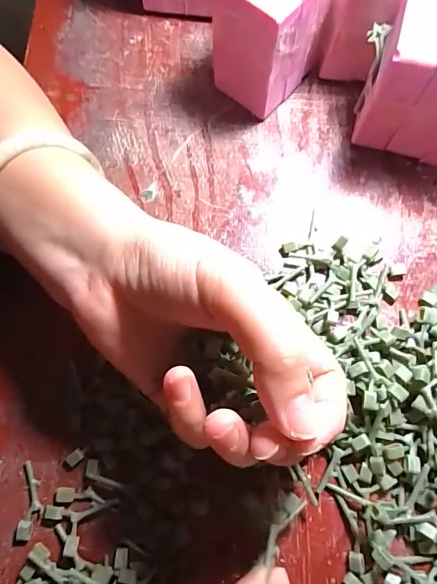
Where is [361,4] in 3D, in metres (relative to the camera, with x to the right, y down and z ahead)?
(0.076, -0.152, 0.221)

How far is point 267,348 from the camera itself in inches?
5.02

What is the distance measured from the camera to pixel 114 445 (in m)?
0.203

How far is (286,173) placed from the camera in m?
0.259

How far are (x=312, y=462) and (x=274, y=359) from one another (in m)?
0.110

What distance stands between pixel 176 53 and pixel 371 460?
0.292 meters

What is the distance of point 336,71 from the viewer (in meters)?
0.269

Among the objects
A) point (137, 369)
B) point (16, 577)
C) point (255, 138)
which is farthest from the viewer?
point (255, 138)

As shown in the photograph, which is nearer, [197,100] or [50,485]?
[50,485]

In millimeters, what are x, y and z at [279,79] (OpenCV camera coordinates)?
(37, -126, 245)

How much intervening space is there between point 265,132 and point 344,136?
0.052 m

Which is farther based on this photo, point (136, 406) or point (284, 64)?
point (284, 64)

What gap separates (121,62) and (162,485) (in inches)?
10.97

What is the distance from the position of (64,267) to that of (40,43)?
211 millimetres

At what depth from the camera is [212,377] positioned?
157 mm

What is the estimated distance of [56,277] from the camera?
17.2 centimetres

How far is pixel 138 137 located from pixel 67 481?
0.217 m

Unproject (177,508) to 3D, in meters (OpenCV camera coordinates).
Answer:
(-0.022, 0.115, 0.197)

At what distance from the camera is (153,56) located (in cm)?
28.7

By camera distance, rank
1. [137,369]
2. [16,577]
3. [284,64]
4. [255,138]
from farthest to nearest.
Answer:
[255,138], [284,64], [16,577], [137,369]

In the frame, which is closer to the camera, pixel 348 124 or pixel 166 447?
pixel 166 447

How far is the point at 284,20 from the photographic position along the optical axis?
206mm

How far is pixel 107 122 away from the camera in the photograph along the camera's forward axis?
273 millimetres
